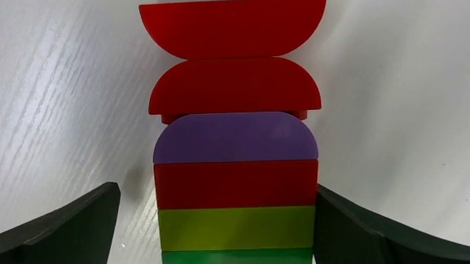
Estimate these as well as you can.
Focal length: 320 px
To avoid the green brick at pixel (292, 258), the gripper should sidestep left.
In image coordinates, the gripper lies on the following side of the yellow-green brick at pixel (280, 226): left.
